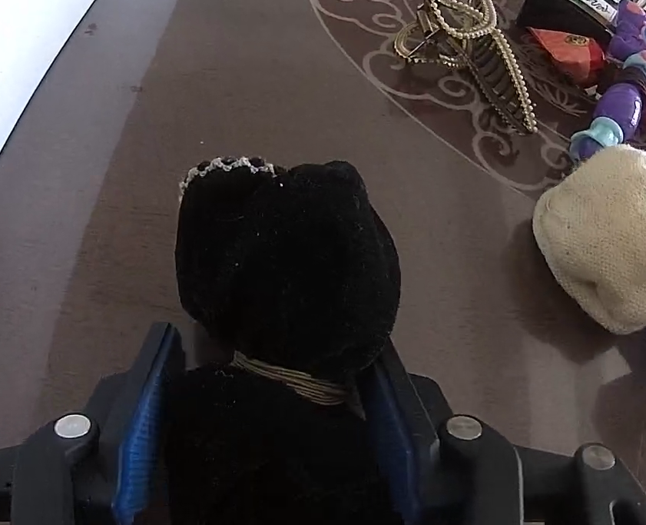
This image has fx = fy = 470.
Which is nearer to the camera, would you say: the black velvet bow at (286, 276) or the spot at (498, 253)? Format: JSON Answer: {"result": "black velvet bow at (286, 276)"}
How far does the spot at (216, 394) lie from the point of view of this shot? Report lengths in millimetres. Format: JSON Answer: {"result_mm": 93}
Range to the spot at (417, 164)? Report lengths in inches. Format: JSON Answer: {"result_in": 6.7}
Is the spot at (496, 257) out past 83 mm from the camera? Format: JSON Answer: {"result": true}
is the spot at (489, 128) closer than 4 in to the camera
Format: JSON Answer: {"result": false}
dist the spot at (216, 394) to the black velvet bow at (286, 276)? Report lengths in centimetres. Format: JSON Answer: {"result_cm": 2.9}
